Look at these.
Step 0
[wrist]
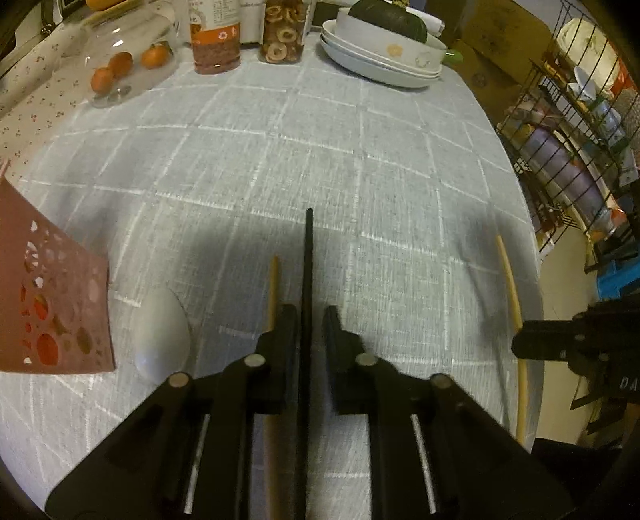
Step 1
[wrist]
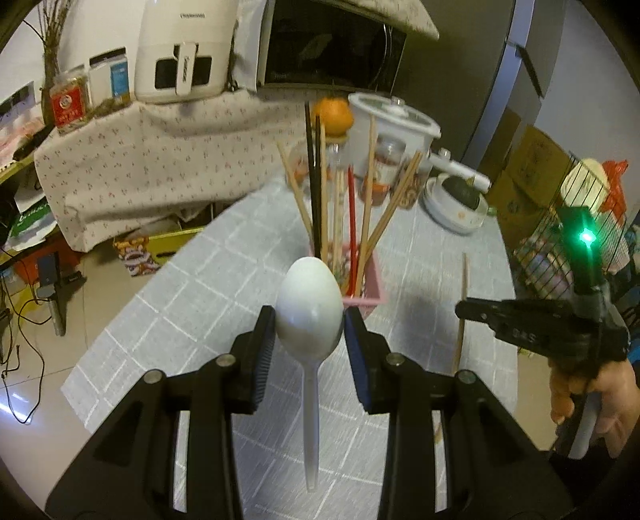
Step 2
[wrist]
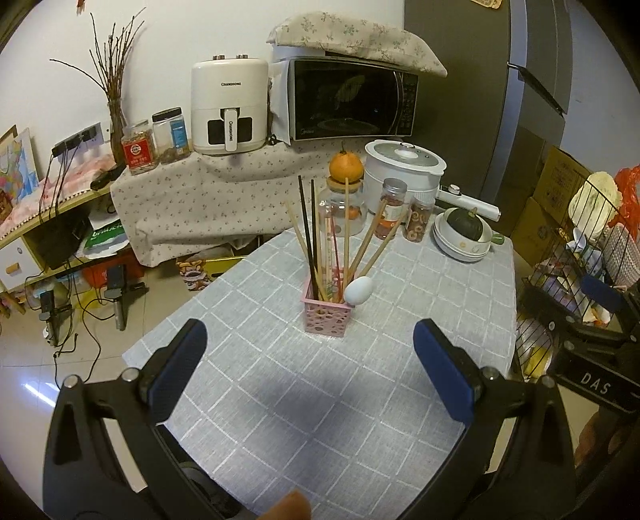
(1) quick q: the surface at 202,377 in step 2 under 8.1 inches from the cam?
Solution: no
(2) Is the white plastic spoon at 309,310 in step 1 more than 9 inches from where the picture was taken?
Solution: no
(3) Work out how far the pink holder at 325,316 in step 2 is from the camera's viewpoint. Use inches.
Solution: 14.5
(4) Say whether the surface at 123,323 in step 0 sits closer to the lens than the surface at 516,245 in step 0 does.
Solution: yes
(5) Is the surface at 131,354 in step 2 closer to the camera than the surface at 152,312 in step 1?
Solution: no
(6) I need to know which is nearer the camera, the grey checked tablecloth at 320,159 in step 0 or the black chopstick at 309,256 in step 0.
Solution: black chopstick
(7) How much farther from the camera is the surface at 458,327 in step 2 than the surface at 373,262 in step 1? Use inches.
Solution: 5.7
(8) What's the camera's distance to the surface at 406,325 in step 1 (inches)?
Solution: 12.8
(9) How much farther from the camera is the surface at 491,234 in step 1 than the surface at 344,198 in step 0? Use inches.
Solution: 14.6
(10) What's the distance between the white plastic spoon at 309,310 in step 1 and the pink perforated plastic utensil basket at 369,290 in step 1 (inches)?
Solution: 6.4
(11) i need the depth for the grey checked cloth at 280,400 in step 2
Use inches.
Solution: 12.4
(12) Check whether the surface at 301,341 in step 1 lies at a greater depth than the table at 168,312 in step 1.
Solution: no
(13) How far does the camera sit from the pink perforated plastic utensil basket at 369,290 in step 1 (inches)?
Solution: 10.3
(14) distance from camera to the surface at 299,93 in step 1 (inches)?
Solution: 21.8
